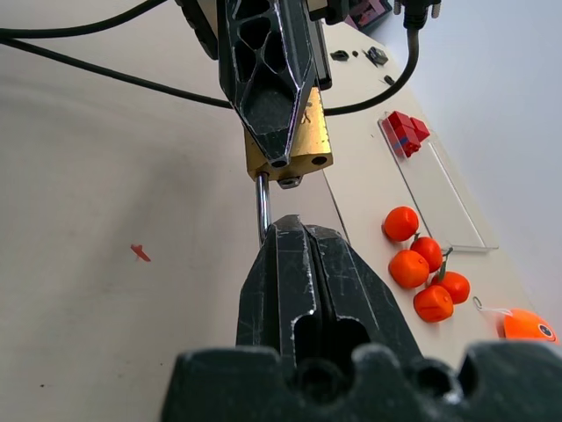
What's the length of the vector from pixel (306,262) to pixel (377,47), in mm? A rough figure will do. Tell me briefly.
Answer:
Approximately 807 mm.
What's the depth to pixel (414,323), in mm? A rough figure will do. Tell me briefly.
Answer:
342 mm.
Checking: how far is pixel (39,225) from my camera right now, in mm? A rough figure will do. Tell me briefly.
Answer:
The camera is 200 mm from pixel (39,225).
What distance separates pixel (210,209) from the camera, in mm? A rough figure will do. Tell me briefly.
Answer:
That's 279 mm.
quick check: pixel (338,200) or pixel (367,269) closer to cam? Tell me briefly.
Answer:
Pixel (367,269), by the look of it.
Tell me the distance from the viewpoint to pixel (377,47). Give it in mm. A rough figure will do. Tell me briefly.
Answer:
That's 756 mm.
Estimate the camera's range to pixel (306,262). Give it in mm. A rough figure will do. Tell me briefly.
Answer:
Roughly 69 mm from the viewpoint.
